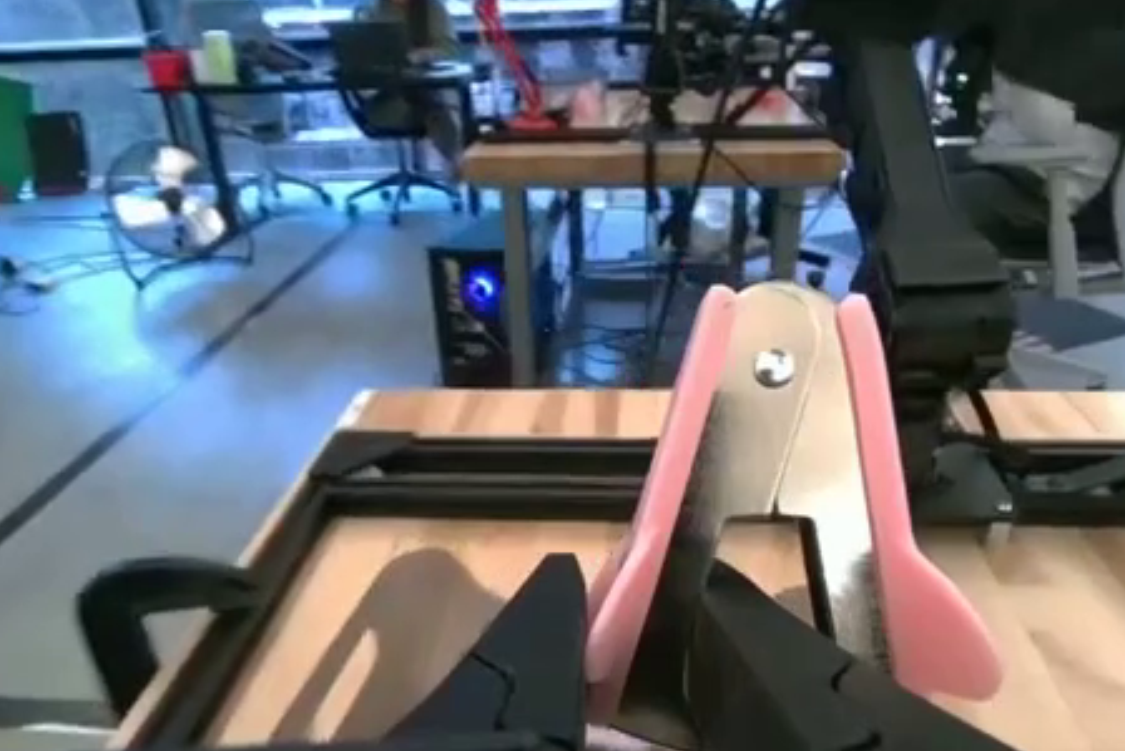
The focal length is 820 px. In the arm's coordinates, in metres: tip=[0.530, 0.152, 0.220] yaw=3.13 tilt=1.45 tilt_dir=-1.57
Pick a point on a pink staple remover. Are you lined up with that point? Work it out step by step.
Pink staple remover: pixel (787, 480)
Where the gripper would land if lowered straight down: (650, 592)
Error right in the picture: about 0.017 m
Error up in the picture: about -0.001 m
Picture right, in the arm's axes = (cos(yaw), sin(yaw)) = (cos(3.13), sin(3.13)) = (-1.000, 0.012)
Picture up, in the arm's axes = (-sin(yaw), cos(yaw)) = (-0.012, -1.000)
Move = error right * picture right + error up * picture up = 0.017 * (-1.000, 0.012) + (-0.001) * (-0.012, -1.000) = (-0.017, 0.001) m
Goal = tip + move = (0.530, 0.152) + (-0.017, 0.001) = (0.513, 0.153) m
Length of the move = sqrt((-0.017)^2 + 0.001^2) = 0.017 m
Lined up (within 0.02 m)? 0.017 < 0.02, so yes
